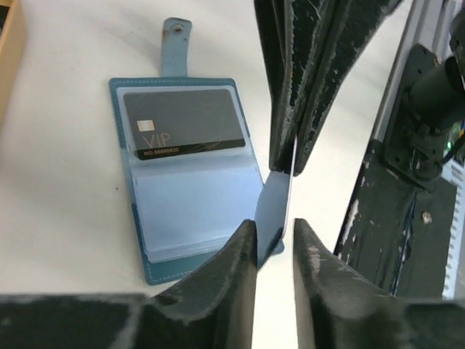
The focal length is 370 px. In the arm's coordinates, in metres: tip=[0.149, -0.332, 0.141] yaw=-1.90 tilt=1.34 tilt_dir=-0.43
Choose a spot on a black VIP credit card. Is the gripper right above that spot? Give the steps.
Black VIP credit card: pixel (183, 121)
Spot straight below the gripper: (204, 280)
Error right in the image ≈ -0.028 m
Error up in the image ≈ 0.116 m
Image right, in the arm's axes = (cos(yaw), sin(yaw)) = (cos(-1.90), sin(-1.90)) = (-0.323, -0.946)
Image up, in the arm's axes = (-sin(yaw), cos(yaw)) = (0.946, -0.323)
Move = error right × image right + error up × image up = -0.028 × (-0.323, -0.946) + 0.116 × (0.946, -0.323) = (0.119, -0.011) m
Target = tip + move = (0.149, -0.332) + (0.119, -0.011) = (0.268, -0.343) m
Length of the move = √(0.119² + (-0.011)²) = 0.120 m
Lined up (within 0.02 m)? 0.120 ≥ 0.02, so no
